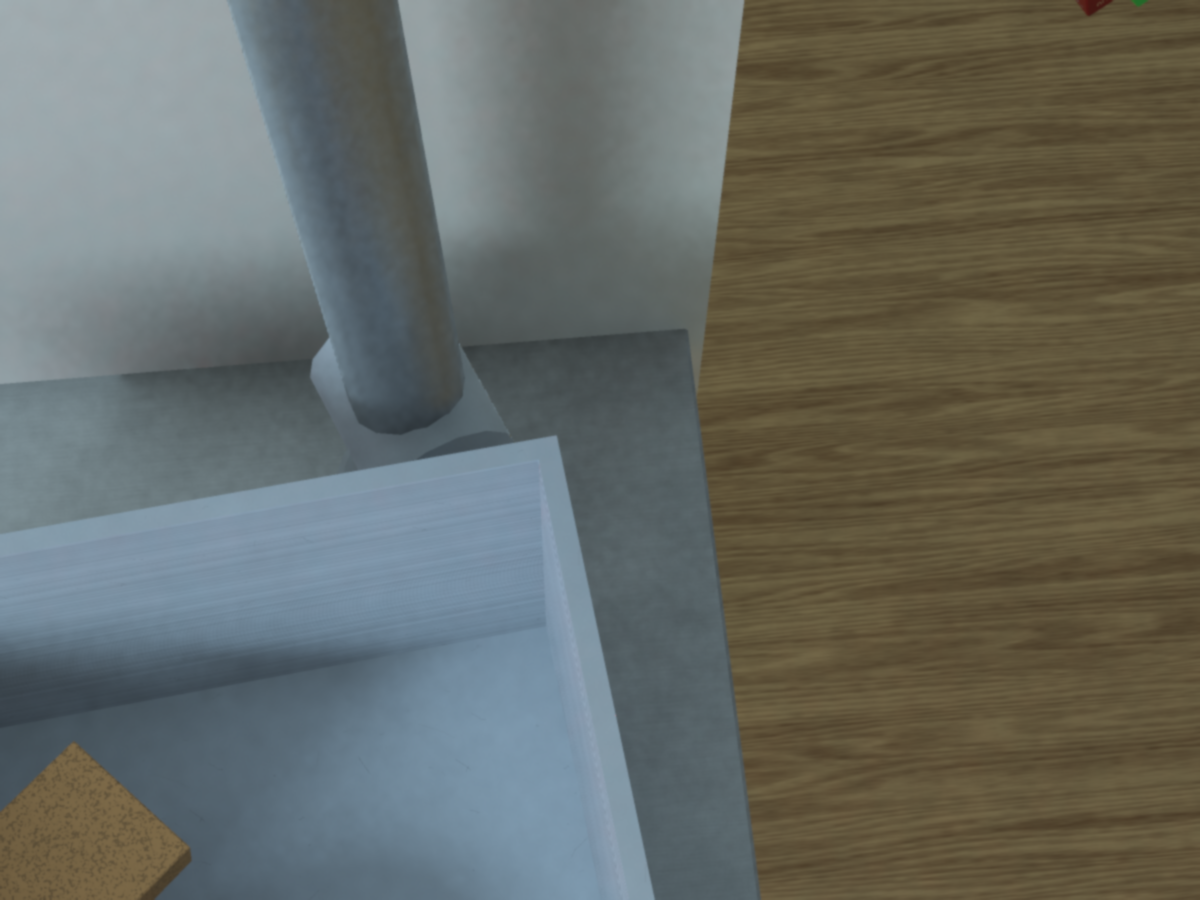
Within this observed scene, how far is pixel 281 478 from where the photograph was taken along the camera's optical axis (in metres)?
1.120

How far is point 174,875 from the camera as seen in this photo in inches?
37.10

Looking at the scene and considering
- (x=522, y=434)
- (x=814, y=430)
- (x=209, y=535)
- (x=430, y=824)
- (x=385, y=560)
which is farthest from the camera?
(x=814, y=430)

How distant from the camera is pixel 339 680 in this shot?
106.8 cm

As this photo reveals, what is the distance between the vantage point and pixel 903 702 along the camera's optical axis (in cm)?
203.2

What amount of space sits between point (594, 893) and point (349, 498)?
10.60 inches

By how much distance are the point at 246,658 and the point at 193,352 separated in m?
0.193

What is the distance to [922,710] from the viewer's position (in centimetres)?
202.9

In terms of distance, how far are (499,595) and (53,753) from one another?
0.249m

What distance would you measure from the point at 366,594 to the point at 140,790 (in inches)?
6.71

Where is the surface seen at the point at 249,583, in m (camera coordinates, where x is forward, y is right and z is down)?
(0.946, -0.164, 0.062)

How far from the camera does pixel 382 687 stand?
3.500 ft

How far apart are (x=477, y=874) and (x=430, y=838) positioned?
31 millimetres

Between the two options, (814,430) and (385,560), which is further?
(814,430)

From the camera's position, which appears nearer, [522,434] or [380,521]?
[380,521]

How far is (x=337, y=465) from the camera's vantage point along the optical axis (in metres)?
1.123

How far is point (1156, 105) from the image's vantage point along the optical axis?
91.83 inches

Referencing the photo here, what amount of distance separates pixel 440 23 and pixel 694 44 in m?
0.116

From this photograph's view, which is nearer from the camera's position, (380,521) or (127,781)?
(380,521)

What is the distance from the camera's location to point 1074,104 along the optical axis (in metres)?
2.332

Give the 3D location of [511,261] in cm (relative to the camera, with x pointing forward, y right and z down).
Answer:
(107.2, -4.7, -10.0)

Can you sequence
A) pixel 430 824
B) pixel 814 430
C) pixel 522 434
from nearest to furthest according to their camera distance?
pixel 430 824, pixel 522 434, pixel 814 430

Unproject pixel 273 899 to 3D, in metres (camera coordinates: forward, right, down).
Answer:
(1.020, -0.165, 0.227)
